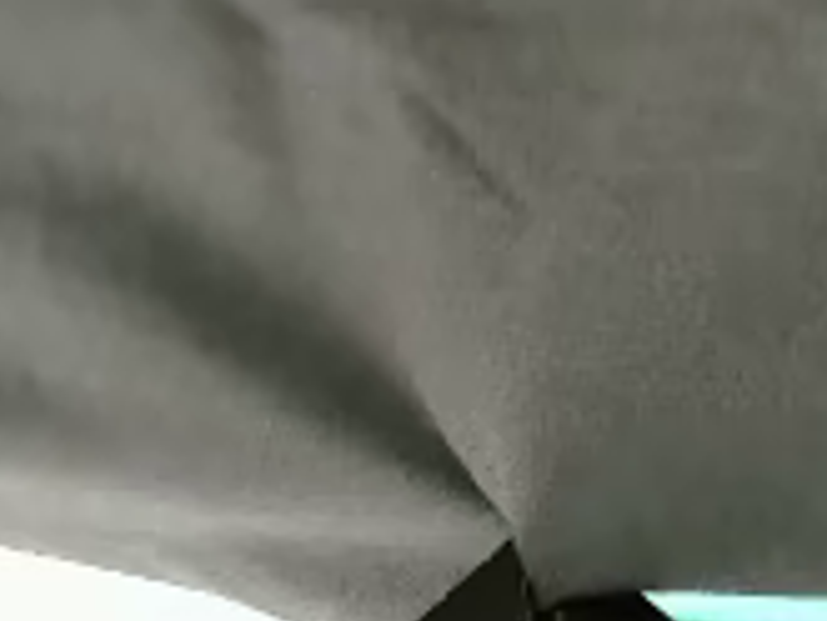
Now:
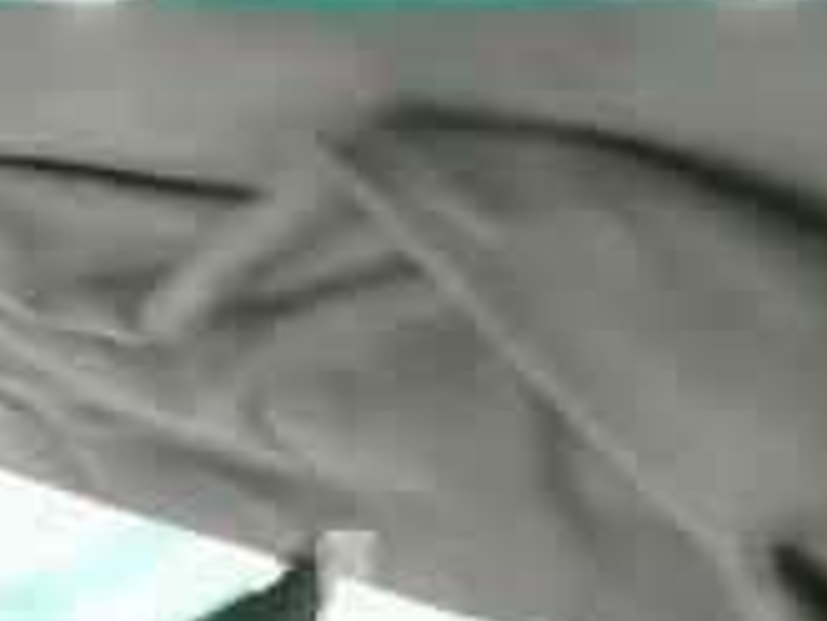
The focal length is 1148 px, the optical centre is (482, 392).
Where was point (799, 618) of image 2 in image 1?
on the gripper
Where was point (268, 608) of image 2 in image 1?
on the gripper
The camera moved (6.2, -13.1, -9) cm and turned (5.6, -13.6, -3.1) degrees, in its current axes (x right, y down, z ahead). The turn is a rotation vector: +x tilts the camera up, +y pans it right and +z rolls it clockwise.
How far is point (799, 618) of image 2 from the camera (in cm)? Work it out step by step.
Match in image 1: it moves with the camera, so can't triangulate
Estimated depth ≈ 13.4 cm
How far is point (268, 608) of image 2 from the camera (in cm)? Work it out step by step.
Match in image 1: it moves with the camera, so can't triangulate
Estimated depth ≈ 13.9 cm
